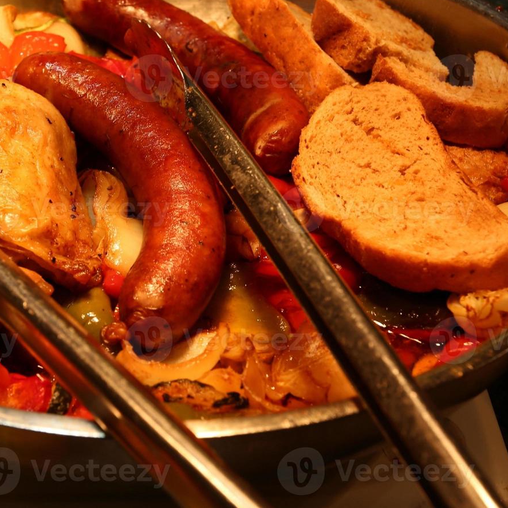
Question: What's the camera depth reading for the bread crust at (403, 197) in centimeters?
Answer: 40.8 centimeters.

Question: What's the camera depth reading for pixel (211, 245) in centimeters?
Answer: 37.8 centimeters.

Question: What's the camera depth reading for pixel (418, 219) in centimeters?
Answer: 39.8 centimeters.

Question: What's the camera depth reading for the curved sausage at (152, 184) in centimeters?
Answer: 40.0 centimeters.

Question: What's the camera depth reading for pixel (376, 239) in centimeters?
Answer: 38.8 centimeters.

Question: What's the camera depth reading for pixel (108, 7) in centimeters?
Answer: 49.2 centimeters.

